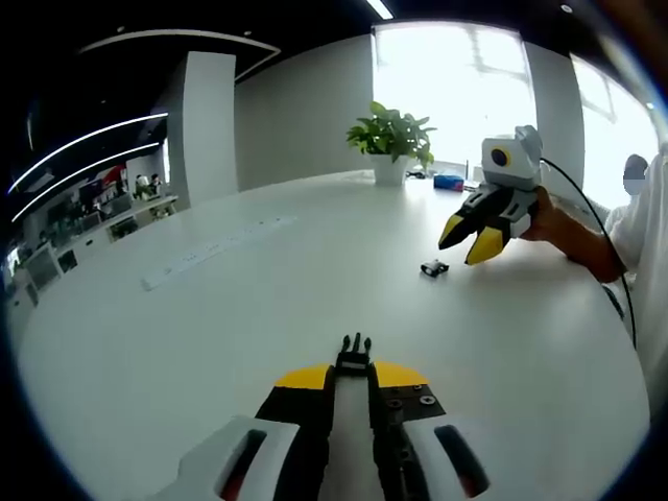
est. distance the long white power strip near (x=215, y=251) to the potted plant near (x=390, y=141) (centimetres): 72
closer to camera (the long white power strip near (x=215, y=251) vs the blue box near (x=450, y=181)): long white power strip
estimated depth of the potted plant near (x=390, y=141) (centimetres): 73
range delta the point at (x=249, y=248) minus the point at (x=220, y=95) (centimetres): -136
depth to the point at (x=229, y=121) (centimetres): 191
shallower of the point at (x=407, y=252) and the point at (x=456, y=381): point at (x=456, y=381)
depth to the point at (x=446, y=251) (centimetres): 27
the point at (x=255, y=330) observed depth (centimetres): 15
